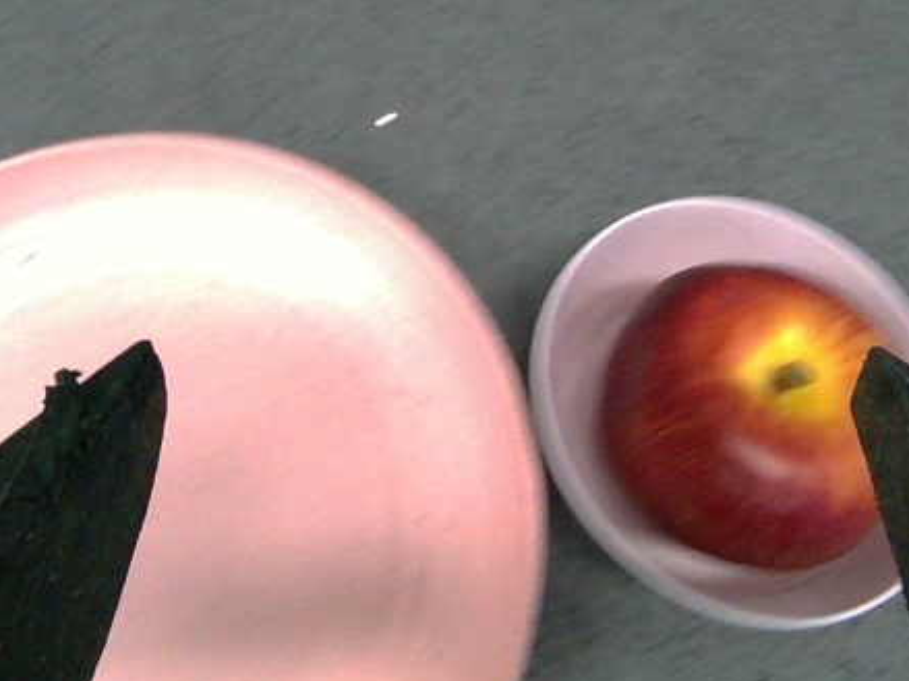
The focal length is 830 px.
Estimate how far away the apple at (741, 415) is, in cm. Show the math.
True span ≈ 7.4 cm
Opposite edges: (733, 562), (750, 266)
Span in the image = √((750 - 733)² + (562 - 266)²) = 296 px
Depth = focal length × true span / span in the image = 830 × 7.4 / 296 = 20.8 cm
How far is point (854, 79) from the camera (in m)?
0.347
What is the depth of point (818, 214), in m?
0.310
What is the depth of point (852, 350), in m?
0.204
